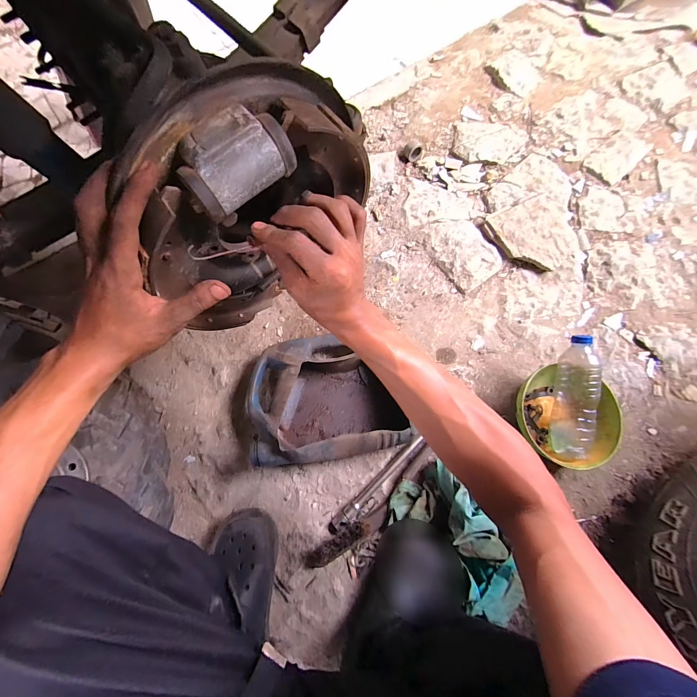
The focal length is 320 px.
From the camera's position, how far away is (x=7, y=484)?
8.36 inches

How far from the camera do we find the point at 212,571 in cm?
47.1

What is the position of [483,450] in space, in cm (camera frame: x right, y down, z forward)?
(12.2, 9.2, 29.0)

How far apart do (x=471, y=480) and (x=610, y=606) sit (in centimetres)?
11.9

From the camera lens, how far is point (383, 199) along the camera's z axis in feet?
2.59

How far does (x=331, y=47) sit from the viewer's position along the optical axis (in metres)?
0.90

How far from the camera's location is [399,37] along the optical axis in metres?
0.94

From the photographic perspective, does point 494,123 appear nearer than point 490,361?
No

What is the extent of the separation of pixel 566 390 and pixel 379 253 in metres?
0.48

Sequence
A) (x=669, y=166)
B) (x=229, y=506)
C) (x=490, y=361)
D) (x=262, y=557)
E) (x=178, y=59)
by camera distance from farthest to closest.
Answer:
(x=669, y=166), (x=490, y=361), (x=229, y=506), (x=262, y=557), (x=178, y=59)

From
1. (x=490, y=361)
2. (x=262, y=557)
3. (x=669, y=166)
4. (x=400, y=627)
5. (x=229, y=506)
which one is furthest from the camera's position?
(x=669, y=166)

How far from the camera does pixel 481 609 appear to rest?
1.676ft

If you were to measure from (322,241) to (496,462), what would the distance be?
0.24 m

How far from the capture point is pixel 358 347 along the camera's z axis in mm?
323

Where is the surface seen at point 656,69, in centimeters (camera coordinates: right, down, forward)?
(82.5, -74.8, 86.0)

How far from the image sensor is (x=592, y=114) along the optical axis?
85.0 cm

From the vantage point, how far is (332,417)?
0.66m

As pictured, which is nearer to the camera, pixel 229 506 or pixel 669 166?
pixel 229 506

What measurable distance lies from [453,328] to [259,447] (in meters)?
0.48

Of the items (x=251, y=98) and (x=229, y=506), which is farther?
(x=229, y=506)

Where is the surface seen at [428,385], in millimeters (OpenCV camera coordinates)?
(77, 35, 310)

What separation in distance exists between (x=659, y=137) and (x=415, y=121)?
2.056 feet

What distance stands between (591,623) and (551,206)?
837mm
